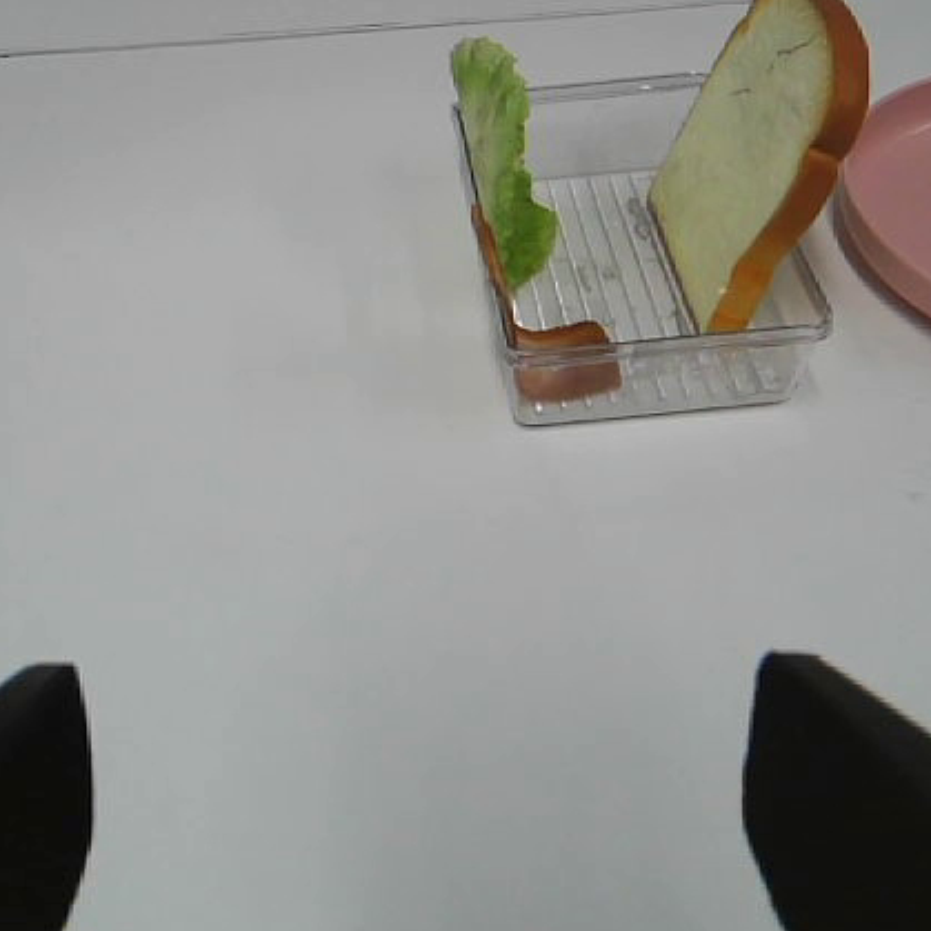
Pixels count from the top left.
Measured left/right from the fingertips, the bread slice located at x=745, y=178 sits 15 centimetres right.
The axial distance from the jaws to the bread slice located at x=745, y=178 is 38 centimetres.
